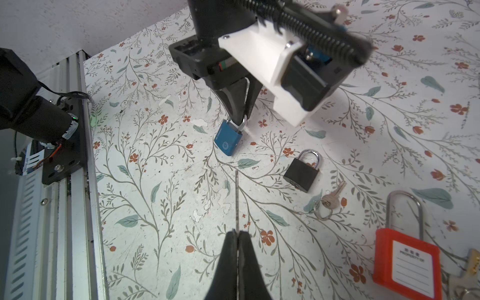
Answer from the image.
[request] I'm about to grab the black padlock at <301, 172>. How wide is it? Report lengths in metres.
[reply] That'd be about 0.032 metres.
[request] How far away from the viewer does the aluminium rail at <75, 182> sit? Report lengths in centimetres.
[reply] It's about 27.4 centimetres away.
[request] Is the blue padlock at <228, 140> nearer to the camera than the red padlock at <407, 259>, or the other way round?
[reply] The red padlock is in front.
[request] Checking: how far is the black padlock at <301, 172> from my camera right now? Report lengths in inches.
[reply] I'd say 8.0 inches.
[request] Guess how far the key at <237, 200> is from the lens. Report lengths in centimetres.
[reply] It's about 21.3 centimetres away.
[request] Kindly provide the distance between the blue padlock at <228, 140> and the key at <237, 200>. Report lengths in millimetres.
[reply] approx 76 millimetres
